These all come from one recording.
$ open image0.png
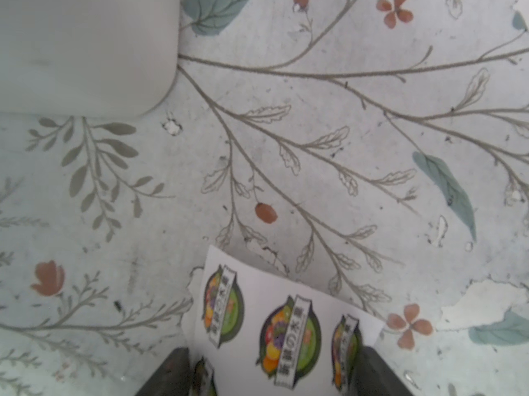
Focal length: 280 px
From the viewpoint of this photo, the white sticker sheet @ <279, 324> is 0.08 metres away.
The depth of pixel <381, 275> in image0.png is 0.09 metres.
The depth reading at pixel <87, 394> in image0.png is 0.10 metres.
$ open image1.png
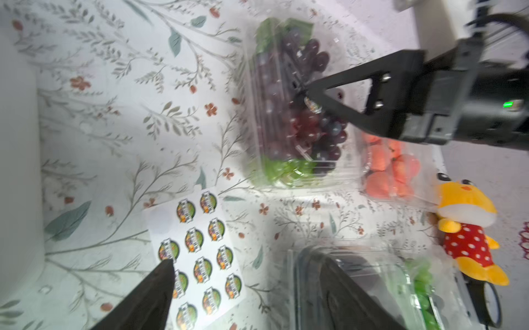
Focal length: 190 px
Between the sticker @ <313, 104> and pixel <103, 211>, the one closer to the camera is pixel <103, 211>.
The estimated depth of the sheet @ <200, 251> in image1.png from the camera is 0.19 metres.
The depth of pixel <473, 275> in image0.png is 0.09 metres.
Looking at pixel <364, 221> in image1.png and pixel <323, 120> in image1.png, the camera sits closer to pixel <323, 120> in image1.png.
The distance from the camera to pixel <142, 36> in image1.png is 0.21 metres.
